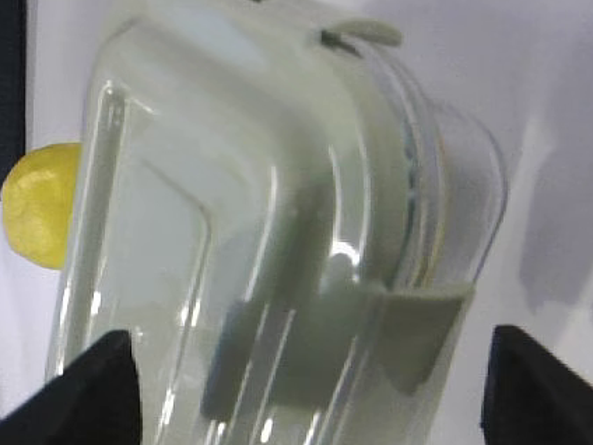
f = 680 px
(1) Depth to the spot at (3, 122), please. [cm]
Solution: ~35.7 cm
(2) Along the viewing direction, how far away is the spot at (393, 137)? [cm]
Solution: ~10.4 cm
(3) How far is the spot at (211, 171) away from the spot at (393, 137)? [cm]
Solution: ~3.7 cm
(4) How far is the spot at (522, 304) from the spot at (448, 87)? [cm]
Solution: ~5.4 cm
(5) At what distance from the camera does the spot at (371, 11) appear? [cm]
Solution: ~18.1 cm
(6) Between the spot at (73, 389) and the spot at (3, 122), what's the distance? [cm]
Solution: ~29.5 cm
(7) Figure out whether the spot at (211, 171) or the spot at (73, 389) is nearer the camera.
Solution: the spot at (73, 389)
